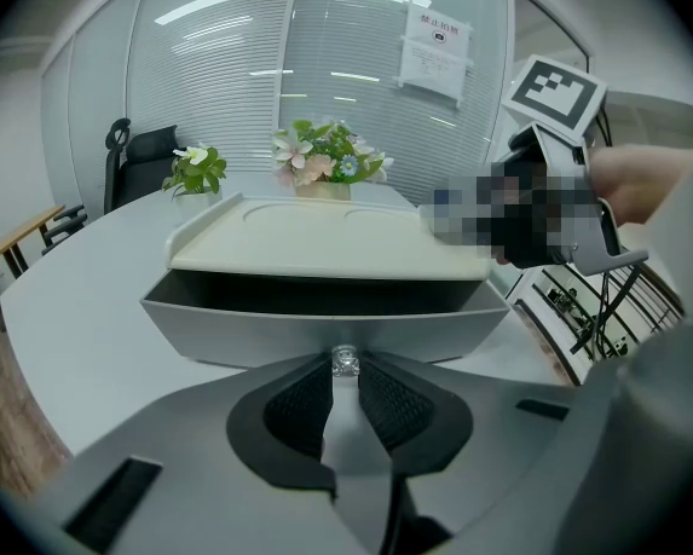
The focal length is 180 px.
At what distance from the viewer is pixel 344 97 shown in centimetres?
59.6

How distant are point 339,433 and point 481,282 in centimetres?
15.6

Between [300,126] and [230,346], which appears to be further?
[300,126]

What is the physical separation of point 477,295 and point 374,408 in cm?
12.5

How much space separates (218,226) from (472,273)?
8.29 inches

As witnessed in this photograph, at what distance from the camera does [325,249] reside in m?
0.125

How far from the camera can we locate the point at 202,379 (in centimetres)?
10.1

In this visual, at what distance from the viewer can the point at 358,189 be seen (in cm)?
64.9

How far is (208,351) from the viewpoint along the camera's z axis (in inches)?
4.52

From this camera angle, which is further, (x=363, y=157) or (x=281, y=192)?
(x=281, y=192)

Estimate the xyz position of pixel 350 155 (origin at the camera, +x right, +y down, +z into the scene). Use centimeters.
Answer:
(0.6, -20.1, 26.3)

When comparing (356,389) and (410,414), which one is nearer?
(410,414)

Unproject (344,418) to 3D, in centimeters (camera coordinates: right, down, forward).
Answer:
(-0.1, 8.8, 9.8)

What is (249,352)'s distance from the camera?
0.378 feet

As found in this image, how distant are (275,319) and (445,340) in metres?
0.120

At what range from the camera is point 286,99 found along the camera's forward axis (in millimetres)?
584

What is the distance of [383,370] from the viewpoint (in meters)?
0.087

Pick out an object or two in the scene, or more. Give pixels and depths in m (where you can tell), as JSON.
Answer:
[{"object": "lid", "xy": [321, 237], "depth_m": 0.138}, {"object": "small clear knob", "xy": [342, 359]}]
